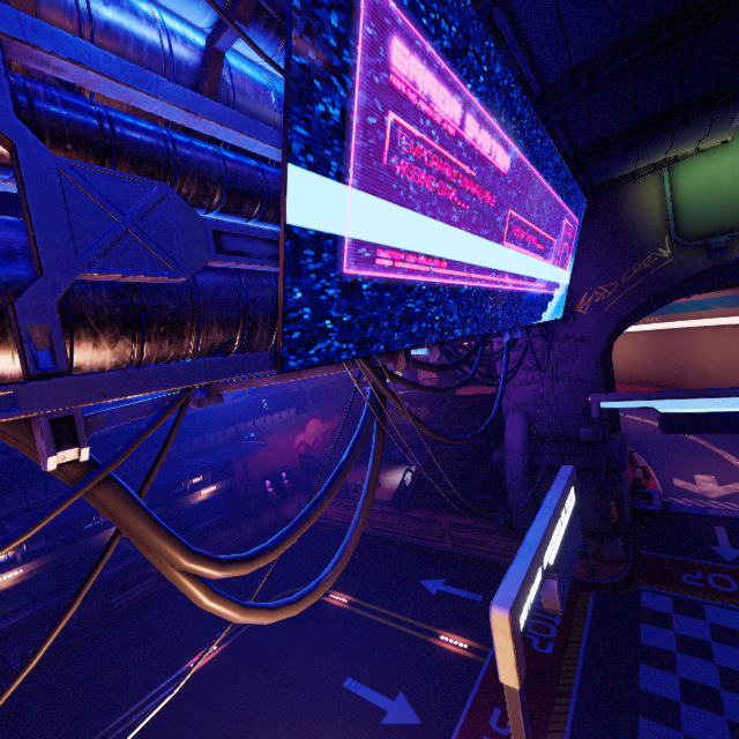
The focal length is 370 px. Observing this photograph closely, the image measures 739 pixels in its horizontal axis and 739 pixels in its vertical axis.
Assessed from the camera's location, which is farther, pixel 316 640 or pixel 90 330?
pixel 316 640

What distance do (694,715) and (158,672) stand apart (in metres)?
17.5

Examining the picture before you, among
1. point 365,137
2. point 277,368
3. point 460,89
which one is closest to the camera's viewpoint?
point 277,368

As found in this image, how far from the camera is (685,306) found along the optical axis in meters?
35.5

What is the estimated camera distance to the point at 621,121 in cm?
992

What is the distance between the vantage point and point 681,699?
403 inches

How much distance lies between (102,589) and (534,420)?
25387 millimetres

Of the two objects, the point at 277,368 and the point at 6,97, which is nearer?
the point at 6,97

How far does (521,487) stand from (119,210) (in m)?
19.8

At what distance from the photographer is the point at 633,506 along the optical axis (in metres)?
19.6

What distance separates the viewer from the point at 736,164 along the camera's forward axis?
13.3 m

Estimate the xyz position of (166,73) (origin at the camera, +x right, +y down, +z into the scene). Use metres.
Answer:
(-2.08, -3.05, 3.80)

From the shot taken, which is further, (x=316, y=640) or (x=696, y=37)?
(x=316, y=640)

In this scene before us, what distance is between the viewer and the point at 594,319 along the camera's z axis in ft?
56.1

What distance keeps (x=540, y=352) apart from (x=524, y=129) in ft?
44.2

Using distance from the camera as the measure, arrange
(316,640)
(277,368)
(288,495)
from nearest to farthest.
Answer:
(277,368)
(316,640)
(288,495)

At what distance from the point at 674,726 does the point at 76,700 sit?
1934 centimetres

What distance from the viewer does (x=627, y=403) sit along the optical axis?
49.4 feet

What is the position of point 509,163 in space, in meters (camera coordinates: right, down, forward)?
(2.57, -3.78, 6.78)

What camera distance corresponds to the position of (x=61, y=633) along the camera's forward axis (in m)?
16.8

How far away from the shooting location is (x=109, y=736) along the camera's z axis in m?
12.0

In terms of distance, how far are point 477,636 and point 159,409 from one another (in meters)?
14.9

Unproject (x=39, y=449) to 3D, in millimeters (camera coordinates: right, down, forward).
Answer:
(-1931, 470, 2164)
